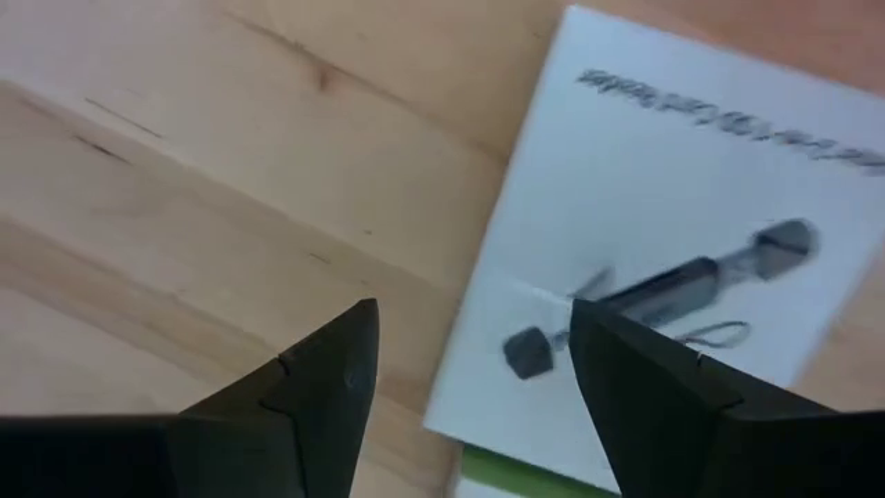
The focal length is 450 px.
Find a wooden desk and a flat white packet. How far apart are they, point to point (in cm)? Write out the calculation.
Wooden desk: at (180, 152), depth ≈ 13.8 cm
Flat white packet: at (676, 180), depth ≈ 11.6 cm
Offset in the image plane ≈ 14.2 cm
Depth offset = 13.8 - 11.6 = 2.2 cm
Total distance = sqrt(offset in the image plane^2 + depth offset^2) = sqrt(14.2^2 + 2.2^2) = 14.4 cm
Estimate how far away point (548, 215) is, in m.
0.124
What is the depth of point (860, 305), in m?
0.122
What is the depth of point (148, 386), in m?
0.164
